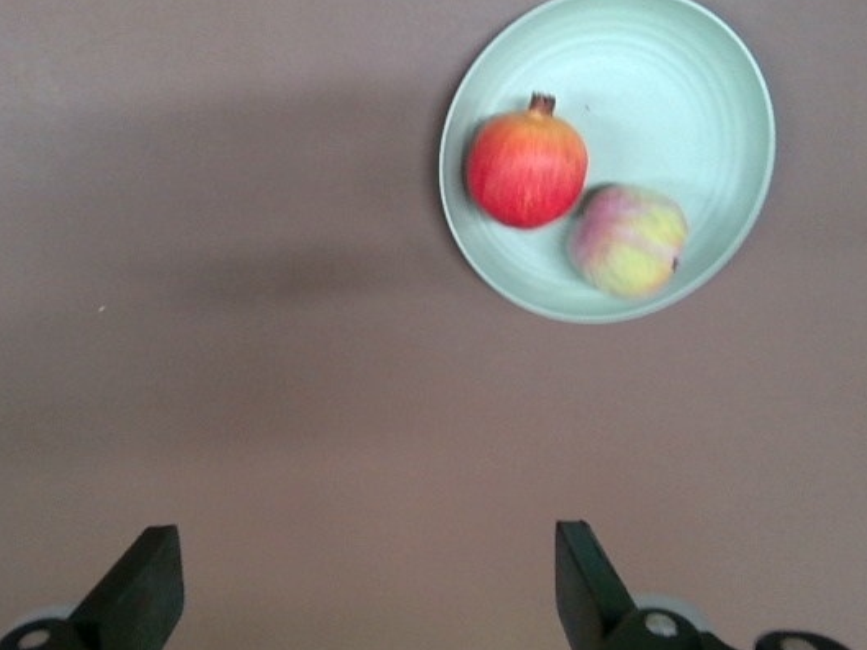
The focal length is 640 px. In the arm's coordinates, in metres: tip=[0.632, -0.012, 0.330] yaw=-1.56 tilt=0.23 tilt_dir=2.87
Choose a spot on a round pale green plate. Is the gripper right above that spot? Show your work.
Round pale green plate: at (659, 85)
Going straight down, the gripper lands at: (419, 236)
Offset right in the image ≈ 0.163 m
Offset up in the image ≈ 0.105 m
Image right, in the arm's axes = (cos(yaw), sin(yaw)) = (cos(-1.56), sin(-1.56)) = (0.011, -1.000)
Image up, in the arm's axes = (-sin(yaw), cos(yaw)) = (1.000, 0.011)
Move = offset right · image right + offset up · image up = 0.163 · (0.011, -1.000) + 0.105 · (1.000, 0.011) = (0.107, -0.162) m
New position = tip + move = (0.632, -0.012) + (0.107, -0.162) = (0.739, -0.174) m
Length of the move = √(0.107² + (-0.162)²) = 0.194 m
Lined up (within 0.02 m)? 0.194 ≥ 0.02, so no
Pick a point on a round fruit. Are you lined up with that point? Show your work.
Round fruit: at (528, 159)
Going straight down, the gripper lands at: (419, 236)
Offset right in the image ≈ 0.069 m
Offset up in the image ≈ 0.063 m
Image right, in the arm's axes = (cos(yaw), sin(yaw)) = (cos(-1.56), sin(-1.56)) = (0.011, -1.000)
Image up, in the arm's axes = (-sin(yaw), cos(yaw)) = (1.000, 0.011)
Move = offset right · image right + offset up · image up = 0.069 · (0.011, -1.000) + 0.063 · (1.000, 0.011) = (0.064, -0.068) m
New position = tip + move = (0.632, -0.012) + (0.064, -0.068) = (0.696, -0.080) m
Length of the move = √(0.064² + (-0.068)²) = 0.093 m
Lined up (within 0.02 m)? 0.093 ≥ 0.02, so no
